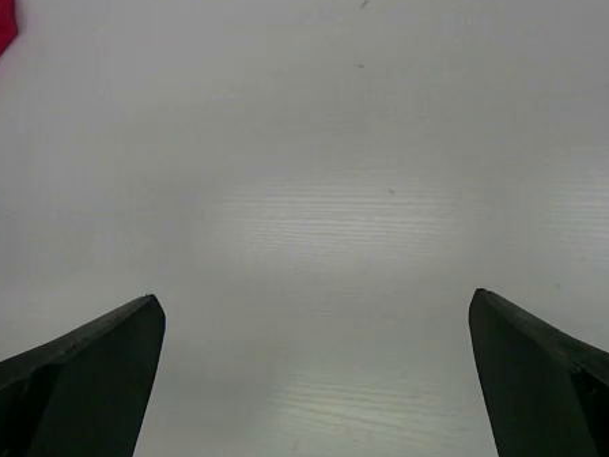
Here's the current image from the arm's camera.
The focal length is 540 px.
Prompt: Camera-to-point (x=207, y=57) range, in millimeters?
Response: About 495 mm

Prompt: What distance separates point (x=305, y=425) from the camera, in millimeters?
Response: About 445 mm

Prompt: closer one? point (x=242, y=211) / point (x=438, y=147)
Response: Point (x=438, y=147)

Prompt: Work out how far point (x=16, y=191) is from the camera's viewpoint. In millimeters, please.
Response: About 588 mm

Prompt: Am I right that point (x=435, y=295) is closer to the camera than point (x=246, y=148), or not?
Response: Yep

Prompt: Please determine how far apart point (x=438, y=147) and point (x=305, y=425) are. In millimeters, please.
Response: About 250 mm

